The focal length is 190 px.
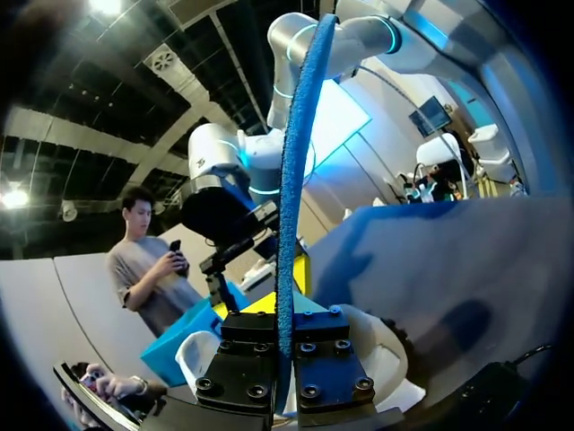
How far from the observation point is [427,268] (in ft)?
0.74

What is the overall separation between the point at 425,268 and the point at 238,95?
5360mm

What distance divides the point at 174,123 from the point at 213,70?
1592 millimetres

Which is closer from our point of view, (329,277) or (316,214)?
(329,277)

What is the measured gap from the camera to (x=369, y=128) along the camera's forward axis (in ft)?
6.26

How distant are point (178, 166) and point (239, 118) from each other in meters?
2.37

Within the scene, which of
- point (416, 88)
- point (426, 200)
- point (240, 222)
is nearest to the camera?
point (240, 222)

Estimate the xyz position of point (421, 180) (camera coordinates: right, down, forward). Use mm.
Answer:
(845, -248, 948)

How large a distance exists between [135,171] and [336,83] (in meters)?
5.14

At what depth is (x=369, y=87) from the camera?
1837 mm

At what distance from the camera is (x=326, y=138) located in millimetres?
1723

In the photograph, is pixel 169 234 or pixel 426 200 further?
pixel 169 234

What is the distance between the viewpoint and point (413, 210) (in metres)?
0.43

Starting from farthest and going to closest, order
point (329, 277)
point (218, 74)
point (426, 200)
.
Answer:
1. point (218, 74)
2. point (426, 200)
3. point (329, 277)

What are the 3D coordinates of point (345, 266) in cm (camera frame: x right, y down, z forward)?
(15.8, 12.2, 47.2)

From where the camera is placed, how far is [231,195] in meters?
0.19

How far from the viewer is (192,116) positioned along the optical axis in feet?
12.54

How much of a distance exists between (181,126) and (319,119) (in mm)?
3903

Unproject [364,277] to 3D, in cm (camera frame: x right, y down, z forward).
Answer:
(16.3, 11.8, 35.6)

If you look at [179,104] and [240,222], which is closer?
[240,222]

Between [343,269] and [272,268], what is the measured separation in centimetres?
133.8

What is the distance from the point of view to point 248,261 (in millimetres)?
2556

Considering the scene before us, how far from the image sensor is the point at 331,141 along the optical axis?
5.585 ft
